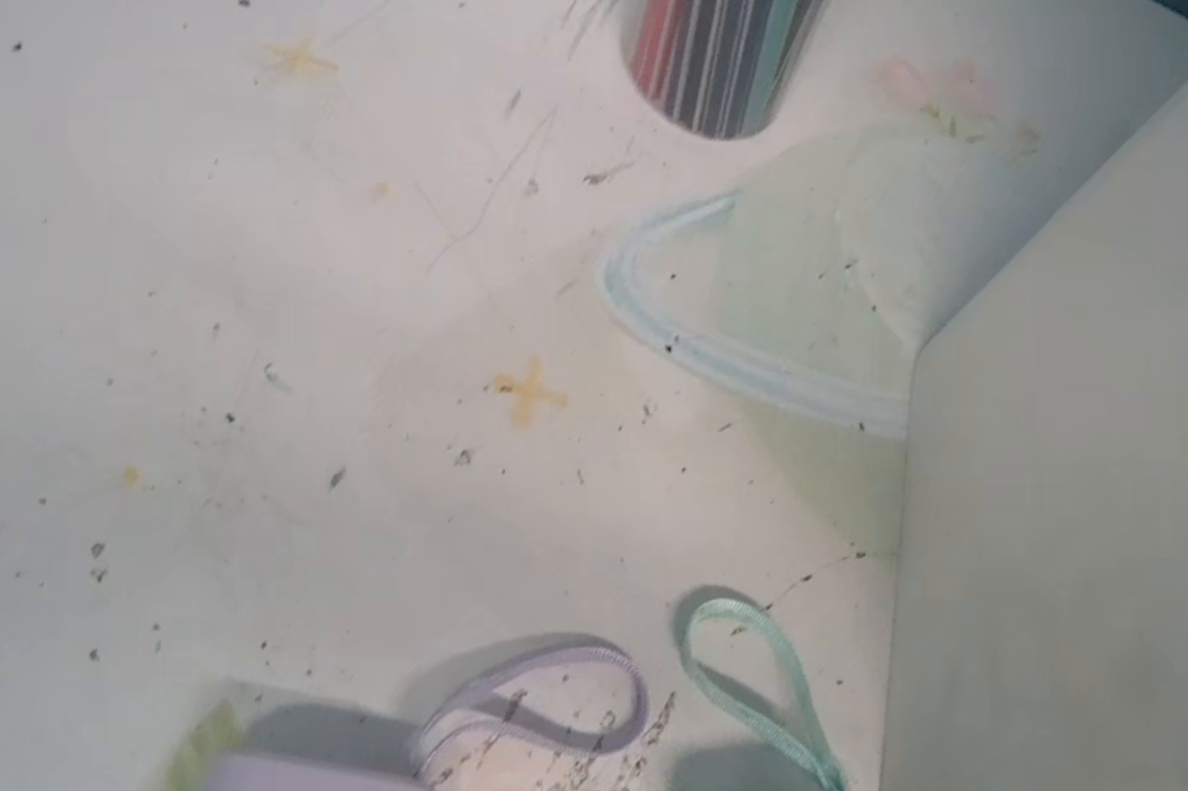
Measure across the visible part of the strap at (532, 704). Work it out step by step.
Real span ≈ 6.0 cm
Opposite edges: (432, 715), (646, 692)
Span in pixels = √((646 − 432)² + (715 − 692)²) = 215 px
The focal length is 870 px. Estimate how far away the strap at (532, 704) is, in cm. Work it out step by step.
Distance = focal length × real span / span in pixels = 870 × 6.0 / 215 = 24.3 cm
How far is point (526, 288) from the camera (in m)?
0.293
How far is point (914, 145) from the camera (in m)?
0.369
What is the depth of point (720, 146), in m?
0.337
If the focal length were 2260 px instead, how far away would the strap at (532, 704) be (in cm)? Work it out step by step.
Distance = focal length × real span / span in pixels = 2260 × 6.0 / 215 = 63.1 cm
